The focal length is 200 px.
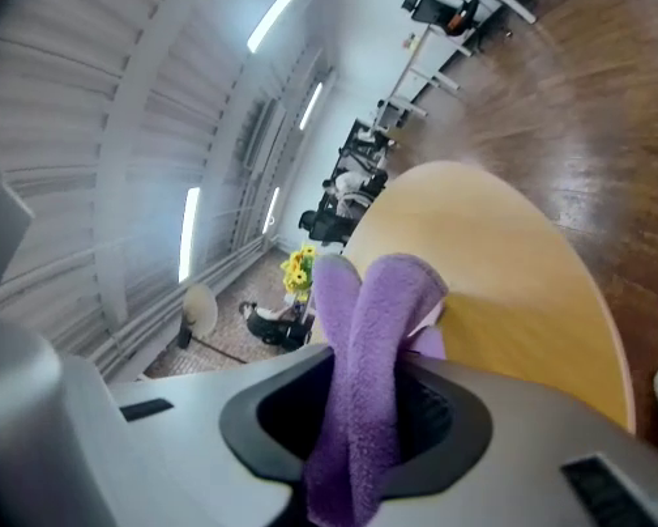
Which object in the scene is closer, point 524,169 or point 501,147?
point 524,169

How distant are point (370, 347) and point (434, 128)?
3.276m

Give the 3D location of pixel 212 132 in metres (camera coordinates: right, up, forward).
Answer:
(-1.838, 1.927, 2.472)

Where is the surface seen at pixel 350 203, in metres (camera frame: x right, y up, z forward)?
(0.243, 0.704, 2.231)

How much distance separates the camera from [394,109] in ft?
12.623

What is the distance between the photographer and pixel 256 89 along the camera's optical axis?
2.337 meters

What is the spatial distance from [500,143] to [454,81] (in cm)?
201.0

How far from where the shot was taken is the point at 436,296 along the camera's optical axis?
9.3 centimetres

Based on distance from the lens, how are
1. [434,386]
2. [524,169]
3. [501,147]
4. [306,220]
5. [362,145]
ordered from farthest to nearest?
[362,145] > [306,220] > [501,147] > [524,169] > [434,386]

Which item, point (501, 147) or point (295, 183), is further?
point (295, 183)

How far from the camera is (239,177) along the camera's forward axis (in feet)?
12.270

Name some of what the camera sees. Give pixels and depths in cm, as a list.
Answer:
- cloth [375,340]: 8.1 cm

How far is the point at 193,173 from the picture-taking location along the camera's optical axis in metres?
2.569

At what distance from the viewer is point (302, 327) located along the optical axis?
2.870 m

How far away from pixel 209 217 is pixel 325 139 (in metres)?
3.131

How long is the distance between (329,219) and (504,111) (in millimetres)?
1980

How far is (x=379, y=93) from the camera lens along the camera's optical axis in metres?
3.660

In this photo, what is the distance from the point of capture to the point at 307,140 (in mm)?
4317
